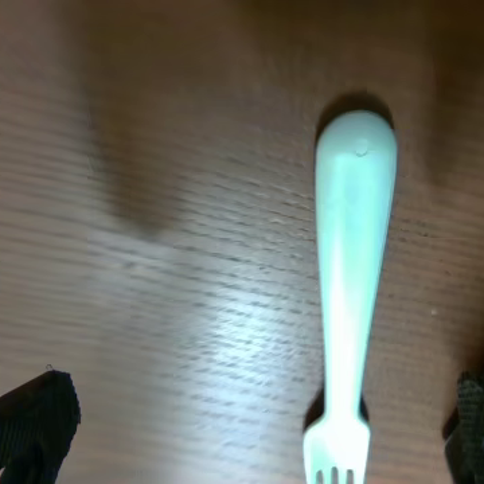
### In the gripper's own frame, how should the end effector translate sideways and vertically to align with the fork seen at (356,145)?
2.6 centimetres right / 4.4 centimetres up.

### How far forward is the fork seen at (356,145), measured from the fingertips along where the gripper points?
4.6 centimetres forward.

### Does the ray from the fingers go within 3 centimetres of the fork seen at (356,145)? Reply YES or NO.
NO

